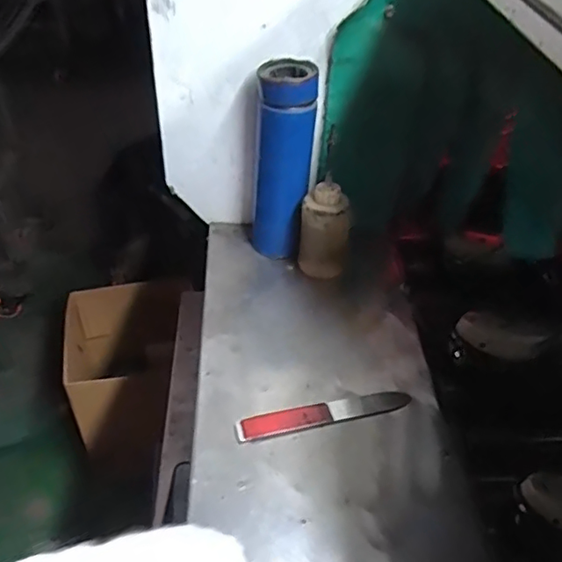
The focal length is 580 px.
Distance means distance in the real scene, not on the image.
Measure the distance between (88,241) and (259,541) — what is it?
1.33 m

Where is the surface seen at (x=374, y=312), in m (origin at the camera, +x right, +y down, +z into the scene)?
(0.105, 0.035, 0.651)

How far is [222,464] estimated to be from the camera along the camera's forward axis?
19.68 inches

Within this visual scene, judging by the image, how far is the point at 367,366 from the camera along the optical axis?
58.7 centimetres

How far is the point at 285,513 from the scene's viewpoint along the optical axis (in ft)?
1.53

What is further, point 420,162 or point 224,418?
point 420,162

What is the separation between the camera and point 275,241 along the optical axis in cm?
72.0

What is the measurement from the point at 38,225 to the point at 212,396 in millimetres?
1303

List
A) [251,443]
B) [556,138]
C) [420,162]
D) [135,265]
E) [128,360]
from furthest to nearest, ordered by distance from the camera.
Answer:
[135,265]
[128,360]
[420,162]
[556,138]
[251,443]

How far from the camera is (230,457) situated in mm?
506

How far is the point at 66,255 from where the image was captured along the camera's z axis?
1660 mm

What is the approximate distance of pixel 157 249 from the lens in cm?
149.8

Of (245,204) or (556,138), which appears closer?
(556,138)

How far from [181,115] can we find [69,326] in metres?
0.62

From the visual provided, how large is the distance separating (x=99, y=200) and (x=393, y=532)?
125.2 centimetres

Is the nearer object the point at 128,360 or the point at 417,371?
the point at 417,371

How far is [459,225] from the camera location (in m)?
0.71

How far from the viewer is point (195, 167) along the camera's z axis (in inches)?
28.39

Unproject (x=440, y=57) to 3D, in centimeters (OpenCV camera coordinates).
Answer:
(17.5, -24.5, 63.6)

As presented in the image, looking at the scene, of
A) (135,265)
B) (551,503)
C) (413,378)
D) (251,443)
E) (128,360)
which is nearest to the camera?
(551,503)

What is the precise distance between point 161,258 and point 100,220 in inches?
8.12

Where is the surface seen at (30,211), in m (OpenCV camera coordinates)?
(-0.701, -0.195, 1.619)

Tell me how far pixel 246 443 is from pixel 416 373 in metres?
0.18
